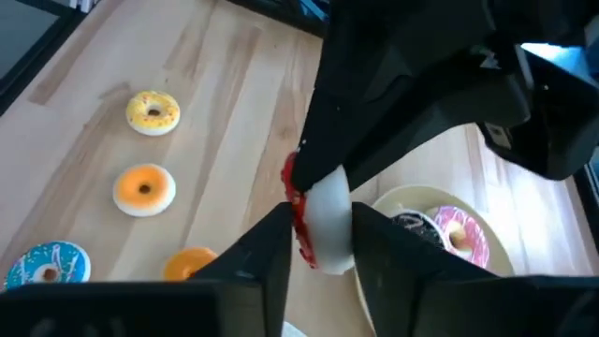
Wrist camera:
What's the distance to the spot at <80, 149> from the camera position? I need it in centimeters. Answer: About 28 cm from the camera.
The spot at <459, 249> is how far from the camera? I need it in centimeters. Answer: The spot at <459, 249> sits about 32 cm away.
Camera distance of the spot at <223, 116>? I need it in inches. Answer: It's 13 in away.
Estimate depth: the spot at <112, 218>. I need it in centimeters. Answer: It's roughly 26 cm from the lens.
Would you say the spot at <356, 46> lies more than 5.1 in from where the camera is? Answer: No
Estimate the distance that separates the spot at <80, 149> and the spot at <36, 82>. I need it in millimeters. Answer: About 85 mm, straight-line.
